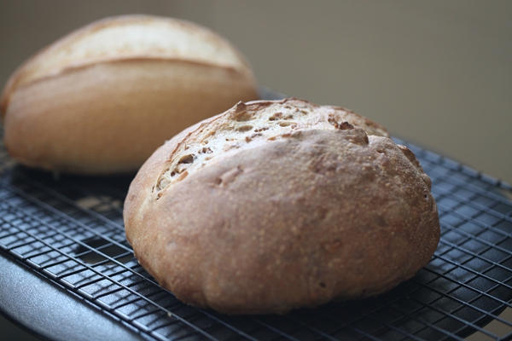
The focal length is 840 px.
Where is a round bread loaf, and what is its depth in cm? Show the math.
Position in the image: (280, 209)
Edge pixels: (124, 214), (433, 204)
Size in the image = √((433 - 124)² + (214 - 204)²) = 309 px
Physical size ≈ 16.5 cm
Depth = focal length · physical size / size in the image = 840 · 16.5 / 309 = 44.9 cm
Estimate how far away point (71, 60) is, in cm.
64.1
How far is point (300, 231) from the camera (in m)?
0.43
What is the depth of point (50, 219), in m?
0.55
